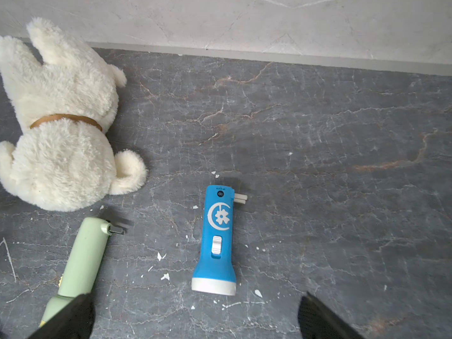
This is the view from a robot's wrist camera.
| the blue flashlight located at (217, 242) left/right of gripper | right |
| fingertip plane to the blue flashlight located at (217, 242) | 4.7 inches |
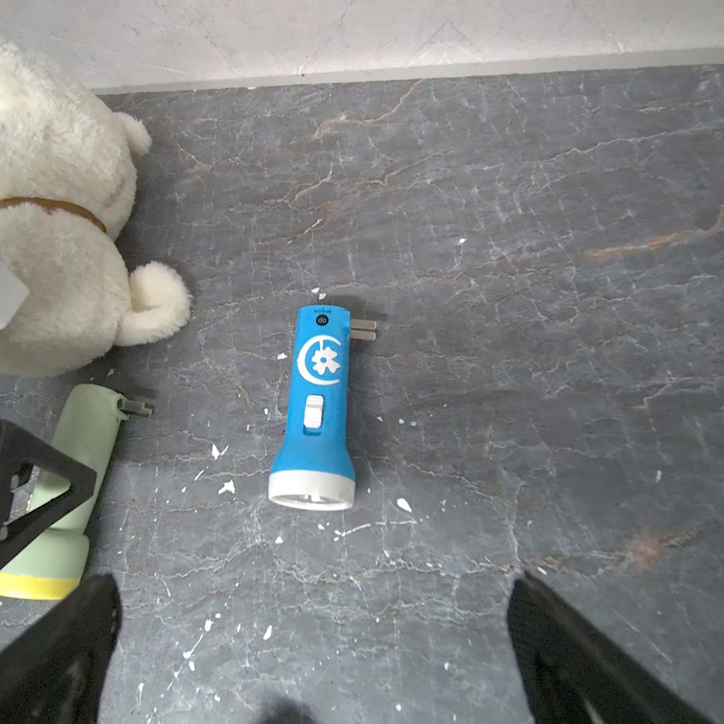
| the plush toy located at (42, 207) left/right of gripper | left |
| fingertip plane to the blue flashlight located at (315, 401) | 5.3 inches |
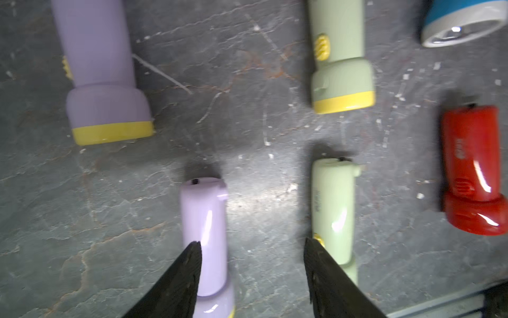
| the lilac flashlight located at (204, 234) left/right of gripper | left |
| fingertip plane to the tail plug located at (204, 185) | 2.2 inches |
